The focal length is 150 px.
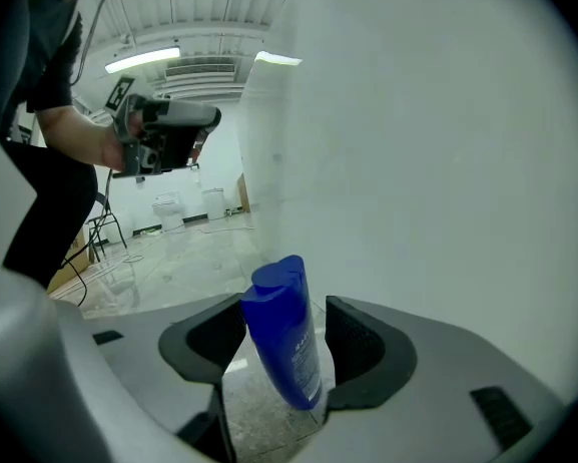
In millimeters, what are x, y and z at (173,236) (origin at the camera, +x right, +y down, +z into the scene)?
(-1235, 61, 1383)

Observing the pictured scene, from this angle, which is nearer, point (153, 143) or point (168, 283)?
point (153, 143)

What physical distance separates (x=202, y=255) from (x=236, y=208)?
2531 millimetres

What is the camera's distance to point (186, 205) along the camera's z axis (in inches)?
105.43

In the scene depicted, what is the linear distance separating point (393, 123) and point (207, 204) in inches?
103.20

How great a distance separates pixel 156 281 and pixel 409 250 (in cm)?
73.4

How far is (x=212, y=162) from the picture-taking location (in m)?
2.734

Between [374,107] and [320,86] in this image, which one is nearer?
[374,107]

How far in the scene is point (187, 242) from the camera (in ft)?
3.354

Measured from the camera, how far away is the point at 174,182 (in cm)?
249.7

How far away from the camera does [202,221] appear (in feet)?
7.238

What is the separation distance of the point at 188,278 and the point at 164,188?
3053 mm

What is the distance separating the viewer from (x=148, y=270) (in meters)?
0.561

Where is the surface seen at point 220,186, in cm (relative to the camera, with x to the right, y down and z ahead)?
(-141.7, -92.4, 289.4)

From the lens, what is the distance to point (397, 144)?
12.5 centimetres

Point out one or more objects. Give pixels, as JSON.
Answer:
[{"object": "white bathtub wall", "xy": [441, 171]}, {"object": "chair", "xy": [108, 215]}, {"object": "blue bottle", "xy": [283, 332]}]

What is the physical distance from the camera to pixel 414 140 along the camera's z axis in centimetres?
10.9

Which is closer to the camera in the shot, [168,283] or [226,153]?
[168,283]
